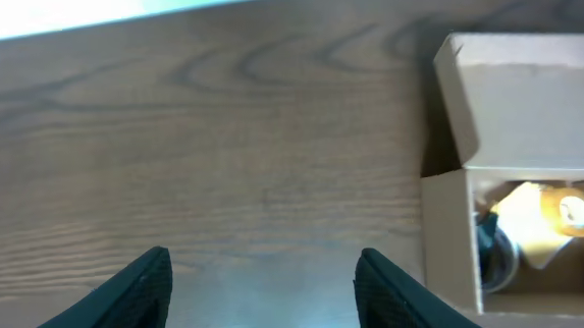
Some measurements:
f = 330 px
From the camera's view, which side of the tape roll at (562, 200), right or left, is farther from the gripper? right
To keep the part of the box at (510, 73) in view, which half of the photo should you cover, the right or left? left
